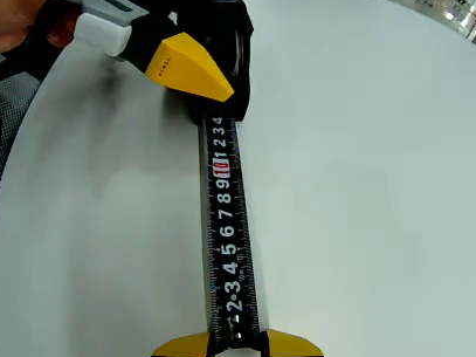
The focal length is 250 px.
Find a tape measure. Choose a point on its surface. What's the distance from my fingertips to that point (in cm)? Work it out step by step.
Where the fingertips would meet: at (246, 321), depth: about 12.5 cm
Tape measure: at (233, 309), depth: about 11.1 cm
Forward = object depth - fingertip depth = 11.1 - 12.5 = -1.4 cm
Right of the fingertips: about -0.7 cm
Down from the fingertips: about -1.4 cm
Total distance = sqrt(forward^2 + right^2 + down^2) = sqrt((-1.4)^2 + (-0.7)^2 + (-1.4)^2) = 2.1 cm
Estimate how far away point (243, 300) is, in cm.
11.4
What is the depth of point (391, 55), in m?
0.220
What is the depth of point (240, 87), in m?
0.147
